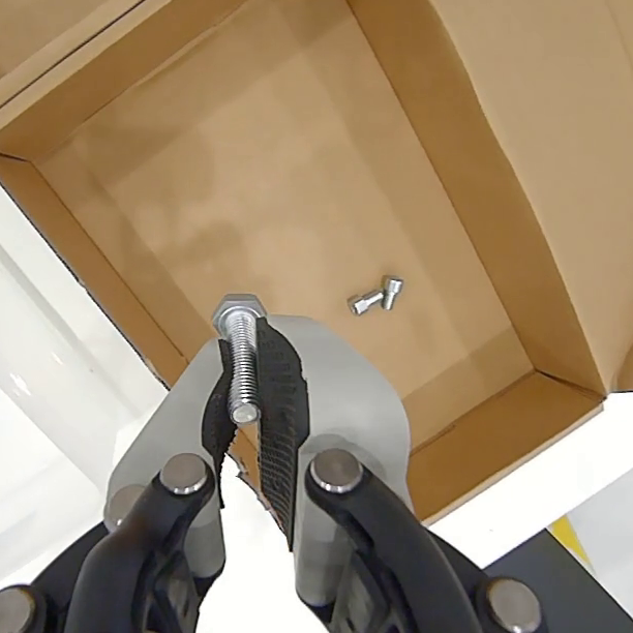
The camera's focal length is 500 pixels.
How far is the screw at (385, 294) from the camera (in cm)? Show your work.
Physical size ≈ 3.7 cm
Edges: (355, 314), (403, 283)
Size in the image = √((403 − 355)² + (314 − 283)²) = 57 px
Depth = focal length × physical size ÷ size in the image = 500 × 3.7 ÷ 57 = 32.5 cm
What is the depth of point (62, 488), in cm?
34.8
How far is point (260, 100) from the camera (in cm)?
29.0
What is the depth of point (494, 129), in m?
0.249
